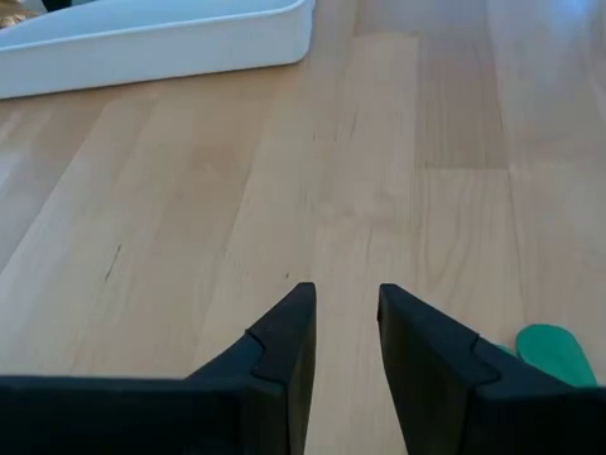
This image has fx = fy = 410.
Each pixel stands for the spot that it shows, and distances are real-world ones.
Q1. Compute the norm of the vector from pixel (215,346) to pixel (278,158). Tell me briefly.
A1. The Euclidean distance from pixel (215,346) to pixel (278,158) measures 0.119m.

Q2. Which one's nearer, pixel (215,346) or pixel (153,228)? Use a full sentence.
A2. Measured from the camera, the closer of pixel (215,346) and pixel (153,228) is pixel (215,346).

Q3. distance from camera to pixel (229,374)? Tell me briefly.
A3. The range from the camera to pixel (229,374) is 0.060m.

Q4. am i right that pixel (278,158) is further from camera than pixel (147,63)
Yes or no?
A4. no

